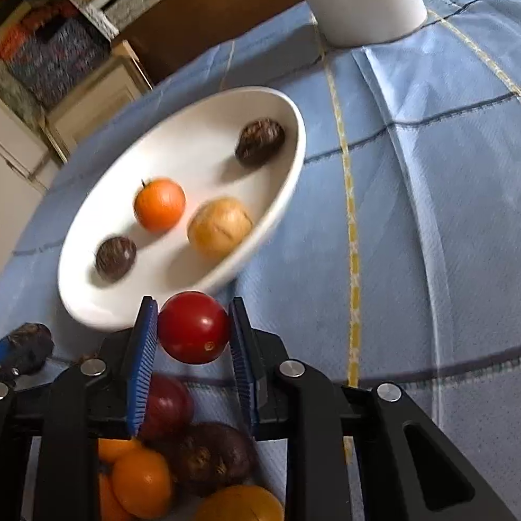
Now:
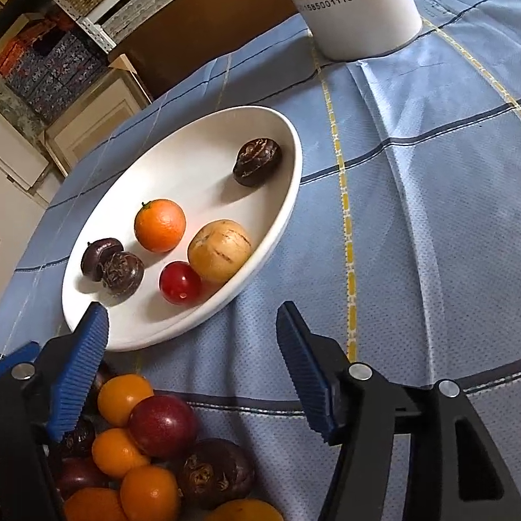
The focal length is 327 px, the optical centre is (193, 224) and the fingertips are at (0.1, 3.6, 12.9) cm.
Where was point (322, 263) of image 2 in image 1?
[325, 241]
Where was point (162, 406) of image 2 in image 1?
[157, 387]
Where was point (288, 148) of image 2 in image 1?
[291, 130]
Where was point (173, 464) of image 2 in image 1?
[167, 447]
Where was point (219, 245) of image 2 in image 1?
[220, 221]
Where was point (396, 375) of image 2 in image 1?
[401, 356]
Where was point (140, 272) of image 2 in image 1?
[133, 254]
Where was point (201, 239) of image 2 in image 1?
[201, 217]
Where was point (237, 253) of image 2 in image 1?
[238, 230]
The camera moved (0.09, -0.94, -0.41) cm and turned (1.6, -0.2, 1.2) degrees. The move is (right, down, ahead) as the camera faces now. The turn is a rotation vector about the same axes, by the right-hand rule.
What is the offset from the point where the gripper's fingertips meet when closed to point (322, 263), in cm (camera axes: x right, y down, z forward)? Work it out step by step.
Same point in image 1: (325, 241)
Lens distortion: small
Without the rotation = (325, 241) rotated by (-1.6, 0.2, -1.2) degrees = (327, 247)
Disparity in y = 247 - 263 = -16 px
Pixels from centre = 247 - 224 = 23 px
Depth = (focal length × move down - pixels from centre × move ahead) / disparity = (327 × (-0.94) - 23 × (-0.41)) / (-16) = (-307.38 - (-9.43)) / (-16) = -297.95 / (-16) = 18.6 cm
Right of the camera ≈ 7.8 cm
Down from the camera ≈ 2.3 cm
Offset = (right, down, depth) - fingertips = (7.8, 2.3, 18.6) - (0.1, 3.6, 12.9) = (7.7, -1.3, 5.7) cm
Between the fingers? no
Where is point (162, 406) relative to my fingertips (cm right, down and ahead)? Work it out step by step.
Same point in image 1: (157, 387)
Lens distortion: too large to triangulate
Depth ≈ 15.4 cm
Right of the camera ≈ -1.7 cm
Down from the camera ≈ 9.7 cm
Offset = (right, down, depth) - fingertips = (-1.7, 9.7, 15.4) - (0.1, 3.6, 12.9) = (-1.8, 6.1, 2.5) cm
Between the fingers? no
